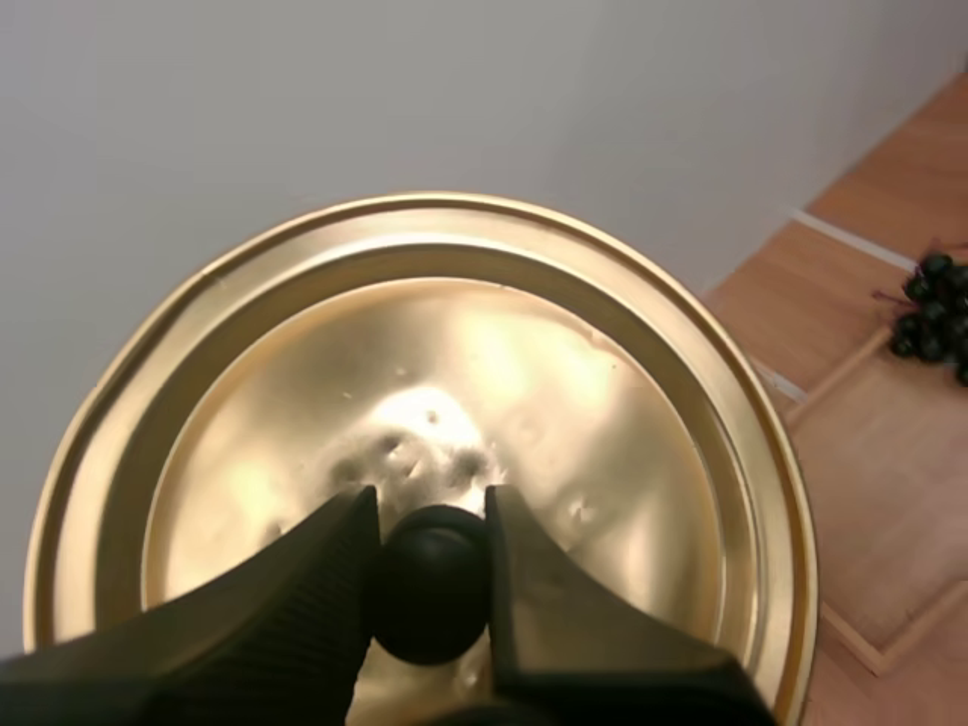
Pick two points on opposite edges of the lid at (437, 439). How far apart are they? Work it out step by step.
Physical span ≈ 15.9 cm
Endpoints: (84, 405), (799, 474)
Apparent span = √((799 − 84)² + (474 − 405)²) = 718 px
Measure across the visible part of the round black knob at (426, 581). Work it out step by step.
Physical span ≈ 2.9 cm
Endpoints: (426, 507), (426, 664)
Apparent span = 664 − 507 = 157 px
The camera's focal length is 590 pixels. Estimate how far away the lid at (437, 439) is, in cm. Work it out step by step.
Distance = focal length × physical span ÷ apparent span = 590 × 15.9 ÷ 718 = 13.1 cm
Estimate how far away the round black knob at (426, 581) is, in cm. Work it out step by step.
Distance = focal length × physical span ÷ apparent span = 590 × 2.9 ÷ 157 = 10.9 cm
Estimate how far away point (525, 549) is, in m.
0.09
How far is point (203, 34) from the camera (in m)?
0.25
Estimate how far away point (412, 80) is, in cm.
30.4
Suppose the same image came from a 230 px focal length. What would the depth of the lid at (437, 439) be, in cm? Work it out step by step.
Distance = focal length × physical span ÷ apparent span = 230 × 15.9 ÷ 718 = 5.1 cm
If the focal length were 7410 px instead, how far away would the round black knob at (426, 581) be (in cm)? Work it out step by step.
Distance = focal length × physical span ÷ apparent span = 7410 × 2.9 ÷ 157 = 136.9 cm
